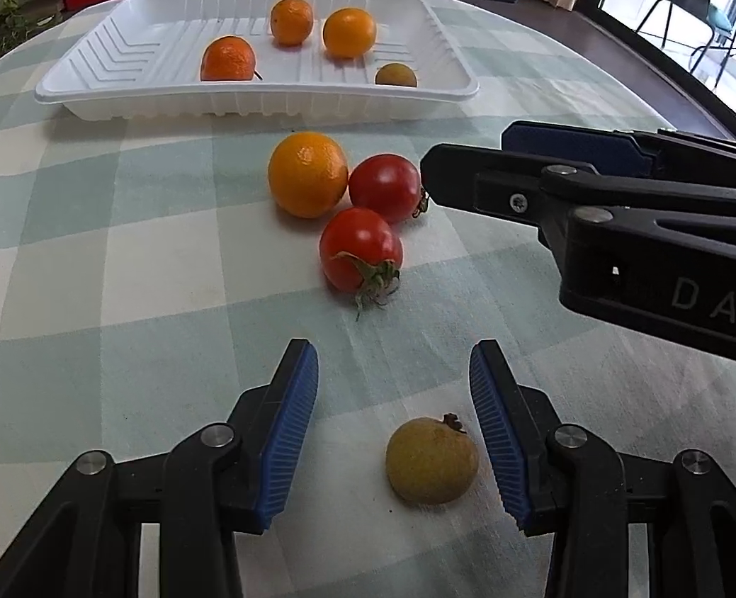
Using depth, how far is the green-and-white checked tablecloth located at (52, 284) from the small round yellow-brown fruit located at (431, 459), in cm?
16.6 cm
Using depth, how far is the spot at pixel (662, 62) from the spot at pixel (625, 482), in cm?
263.1 cm
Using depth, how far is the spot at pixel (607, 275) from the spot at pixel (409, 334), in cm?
10.4 cm
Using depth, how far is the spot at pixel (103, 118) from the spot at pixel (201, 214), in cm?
11.2 cm
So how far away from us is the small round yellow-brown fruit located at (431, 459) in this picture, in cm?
11.6 cm
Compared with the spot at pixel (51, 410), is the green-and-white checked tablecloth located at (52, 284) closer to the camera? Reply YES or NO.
NO
